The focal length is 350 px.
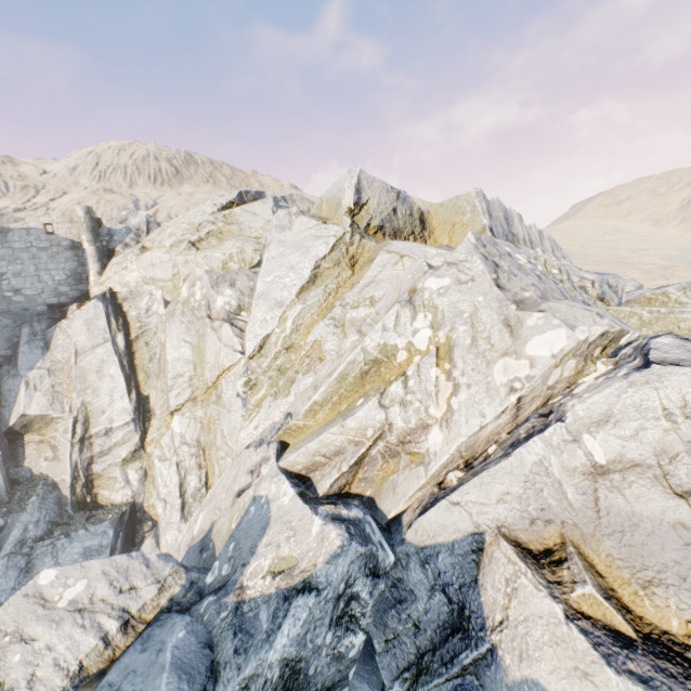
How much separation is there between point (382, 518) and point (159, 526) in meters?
14.6

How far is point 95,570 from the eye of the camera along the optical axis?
8.06 m

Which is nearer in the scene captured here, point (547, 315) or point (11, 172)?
point (547, 315)

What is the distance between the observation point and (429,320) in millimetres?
8648

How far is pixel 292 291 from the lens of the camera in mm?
15748

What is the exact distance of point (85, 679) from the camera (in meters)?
6.35

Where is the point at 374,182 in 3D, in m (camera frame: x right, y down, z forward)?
(1.46, -8.27, 17.56)

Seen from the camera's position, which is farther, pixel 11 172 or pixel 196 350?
pixel 11 172

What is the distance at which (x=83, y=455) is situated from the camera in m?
20.0

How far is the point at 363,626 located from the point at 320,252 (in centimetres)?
1392

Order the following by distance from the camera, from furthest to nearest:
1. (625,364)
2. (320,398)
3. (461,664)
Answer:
(320,398), (625,364), (461,664)

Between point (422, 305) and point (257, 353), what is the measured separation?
28.8 feet

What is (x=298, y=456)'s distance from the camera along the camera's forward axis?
8.71 meters

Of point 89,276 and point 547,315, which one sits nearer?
point 547,315

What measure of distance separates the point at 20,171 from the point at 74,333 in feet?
268

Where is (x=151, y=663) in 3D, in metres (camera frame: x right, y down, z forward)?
(-3.27, 5.34, 5.83)

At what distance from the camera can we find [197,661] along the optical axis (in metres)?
5.68

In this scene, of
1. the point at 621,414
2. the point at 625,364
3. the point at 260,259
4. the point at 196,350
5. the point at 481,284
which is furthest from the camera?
the point at 260,259

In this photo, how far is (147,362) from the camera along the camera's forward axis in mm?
21627

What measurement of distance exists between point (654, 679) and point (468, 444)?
3.52 m

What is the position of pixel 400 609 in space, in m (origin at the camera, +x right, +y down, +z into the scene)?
(0.93, 4.48, 5.90)

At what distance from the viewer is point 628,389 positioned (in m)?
5.41

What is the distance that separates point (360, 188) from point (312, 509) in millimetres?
14878
